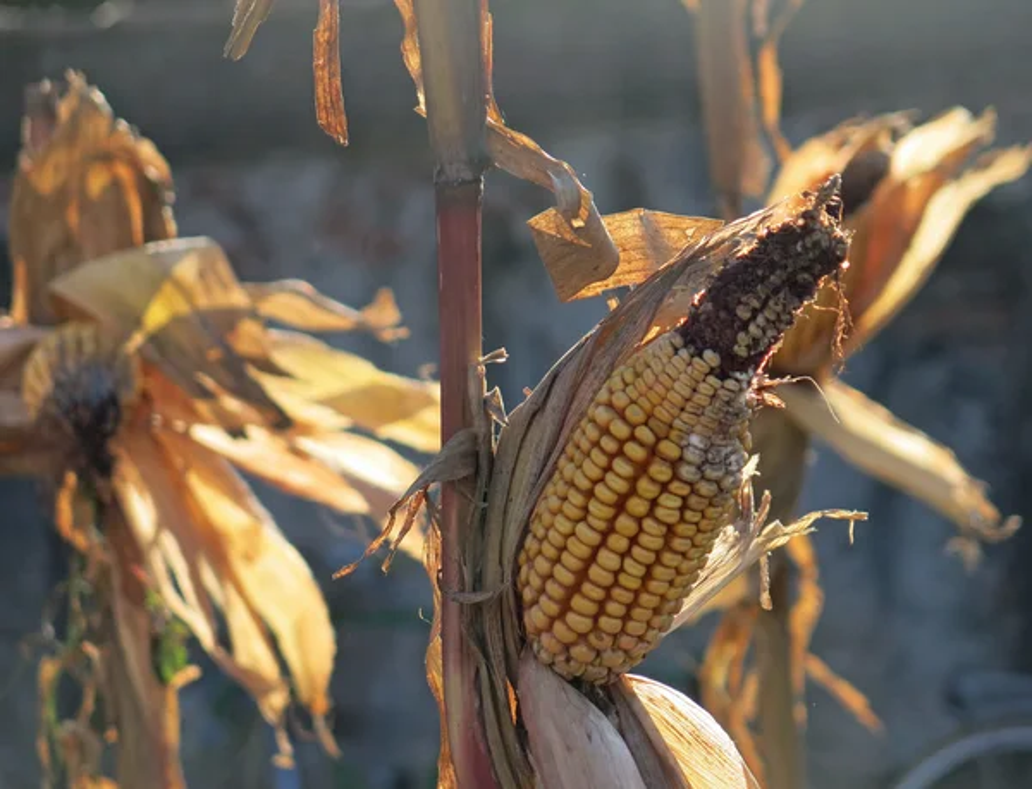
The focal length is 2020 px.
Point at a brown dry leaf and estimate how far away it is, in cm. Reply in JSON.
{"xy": [262, 569], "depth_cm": 88.7}
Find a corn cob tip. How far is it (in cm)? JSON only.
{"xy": [769, 282], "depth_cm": 51.5}
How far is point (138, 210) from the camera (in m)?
0.94
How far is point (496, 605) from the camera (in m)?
0.58
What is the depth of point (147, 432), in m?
0.90
